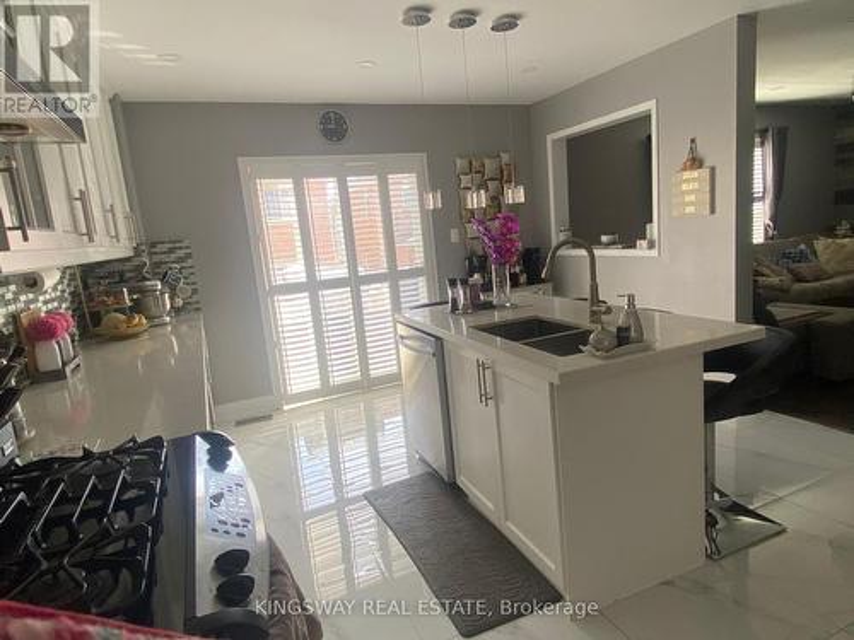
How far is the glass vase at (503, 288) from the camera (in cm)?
294.1
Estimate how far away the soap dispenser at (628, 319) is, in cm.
177.6
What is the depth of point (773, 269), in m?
5.016
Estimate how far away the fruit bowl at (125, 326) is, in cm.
302.5
